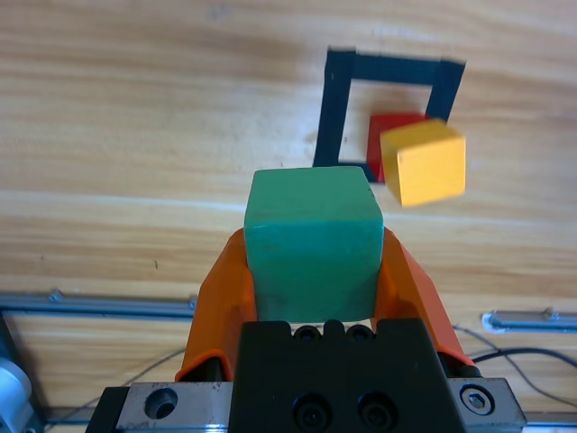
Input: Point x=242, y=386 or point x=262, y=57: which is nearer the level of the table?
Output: Point x=262, y=57.
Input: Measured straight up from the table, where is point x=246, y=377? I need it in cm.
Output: Approx. 23.1 cm.
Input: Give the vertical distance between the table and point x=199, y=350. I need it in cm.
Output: Approx. 21.6 cm.
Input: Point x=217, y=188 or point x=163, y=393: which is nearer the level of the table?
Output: Point x=217, y=188.
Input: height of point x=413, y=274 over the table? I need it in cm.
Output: Approx. 19.4 cm.
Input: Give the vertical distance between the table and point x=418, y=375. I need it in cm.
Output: Approx. 23.2 cm.
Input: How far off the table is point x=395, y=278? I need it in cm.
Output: Approx. 19.5 cm.
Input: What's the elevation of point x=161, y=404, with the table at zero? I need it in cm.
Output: Approx. 22.8 cm.
